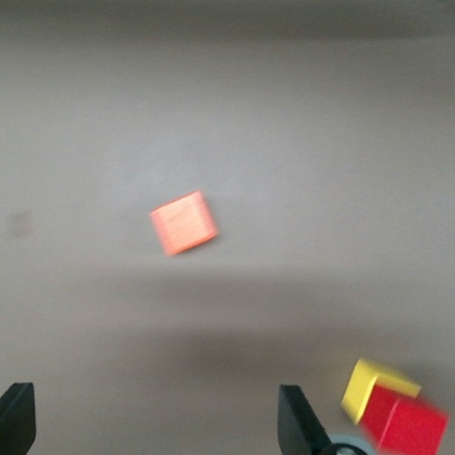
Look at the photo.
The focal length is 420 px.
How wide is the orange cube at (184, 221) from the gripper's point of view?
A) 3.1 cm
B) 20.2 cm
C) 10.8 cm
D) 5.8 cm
D
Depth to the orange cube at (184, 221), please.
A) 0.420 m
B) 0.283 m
A
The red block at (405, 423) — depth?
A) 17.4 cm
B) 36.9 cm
B
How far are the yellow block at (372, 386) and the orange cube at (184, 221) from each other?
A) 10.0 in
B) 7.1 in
A
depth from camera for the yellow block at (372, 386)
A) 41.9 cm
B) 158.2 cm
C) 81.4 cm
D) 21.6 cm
A
